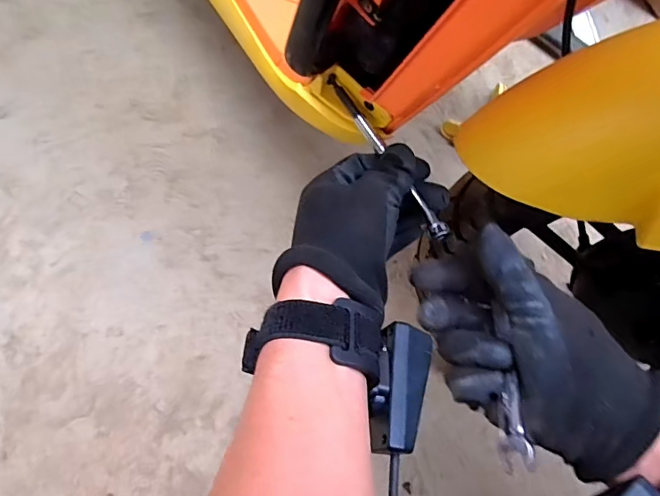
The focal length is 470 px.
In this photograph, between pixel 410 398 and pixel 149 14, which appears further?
pixel 149 14

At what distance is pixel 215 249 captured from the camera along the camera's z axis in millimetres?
561

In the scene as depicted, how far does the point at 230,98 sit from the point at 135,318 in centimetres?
30.5

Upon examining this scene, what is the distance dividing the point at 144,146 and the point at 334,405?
500mm

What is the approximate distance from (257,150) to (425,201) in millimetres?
338

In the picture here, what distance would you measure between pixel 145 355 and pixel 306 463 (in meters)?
0.40

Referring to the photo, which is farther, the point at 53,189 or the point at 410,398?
the point at 53,189

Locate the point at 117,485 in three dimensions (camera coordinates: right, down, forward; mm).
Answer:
(-225, 251, 488)

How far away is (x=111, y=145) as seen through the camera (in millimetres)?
587

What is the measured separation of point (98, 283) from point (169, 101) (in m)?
0.25

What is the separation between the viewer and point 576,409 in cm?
25.0

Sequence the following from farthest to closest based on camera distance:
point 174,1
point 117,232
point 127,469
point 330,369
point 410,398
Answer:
point 174,1, point 117,232, point 127,469, point 410,398, point 330,369

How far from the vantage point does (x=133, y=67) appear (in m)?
0.63

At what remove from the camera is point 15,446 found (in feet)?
1.61

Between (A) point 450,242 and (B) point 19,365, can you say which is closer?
(A) point 450,242

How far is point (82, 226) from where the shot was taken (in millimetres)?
554

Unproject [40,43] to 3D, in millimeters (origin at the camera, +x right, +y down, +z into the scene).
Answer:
(-396, -279, 626)

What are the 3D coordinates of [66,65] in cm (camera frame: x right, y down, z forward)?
(-35.9, -24.7, 62.2)

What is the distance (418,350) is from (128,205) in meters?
0.43

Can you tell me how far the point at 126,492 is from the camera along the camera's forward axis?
1.599ft

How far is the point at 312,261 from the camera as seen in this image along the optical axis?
24.4 centimetres

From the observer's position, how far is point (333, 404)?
201 millimetres

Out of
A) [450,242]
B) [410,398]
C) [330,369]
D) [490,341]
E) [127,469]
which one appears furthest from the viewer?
[127,469]
